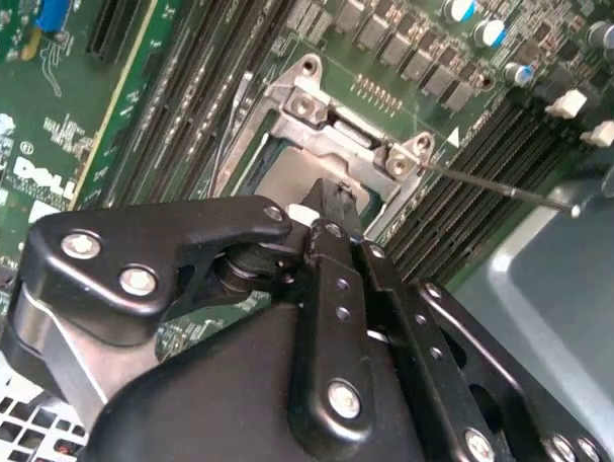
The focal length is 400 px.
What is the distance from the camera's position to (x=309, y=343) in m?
0.071

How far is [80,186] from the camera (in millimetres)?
137

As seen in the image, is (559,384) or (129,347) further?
(559,384)

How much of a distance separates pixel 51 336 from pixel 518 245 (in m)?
0.188

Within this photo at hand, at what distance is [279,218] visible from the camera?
0.115 meters

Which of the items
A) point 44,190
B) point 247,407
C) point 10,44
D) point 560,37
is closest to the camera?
point 247,407

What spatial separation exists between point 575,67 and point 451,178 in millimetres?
62

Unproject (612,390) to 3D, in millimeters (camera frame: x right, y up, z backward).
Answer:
(97, -51, -128)

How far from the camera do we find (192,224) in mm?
91

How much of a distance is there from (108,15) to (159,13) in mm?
27

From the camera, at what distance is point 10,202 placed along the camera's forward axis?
17.4 centimetres

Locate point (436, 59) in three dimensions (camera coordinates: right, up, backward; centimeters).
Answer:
(4.9, 6.5, -15.0)

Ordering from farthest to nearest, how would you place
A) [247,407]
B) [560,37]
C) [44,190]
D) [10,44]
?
1. [44,190]
2. [560,37]
3. [10,44]
4. [247,407]

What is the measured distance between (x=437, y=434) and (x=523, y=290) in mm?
130

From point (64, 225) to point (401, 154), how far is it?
5.06 inches

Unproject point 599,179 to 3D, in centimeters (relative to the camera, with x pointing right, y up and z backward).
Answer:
(12.1, 2.1, -16.5)

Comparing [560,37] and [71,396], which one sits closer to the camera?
[71,396]

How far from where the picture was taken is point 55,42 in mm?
145

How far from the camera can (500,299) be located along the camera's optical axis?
0.590ft

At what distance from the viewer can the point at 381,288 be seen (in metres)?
0.107

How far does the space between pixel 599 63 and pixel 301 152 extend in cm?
12.1

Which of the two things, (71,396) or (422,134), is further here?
(422,134)

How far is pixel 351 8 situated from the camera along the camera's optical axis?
0.451ft
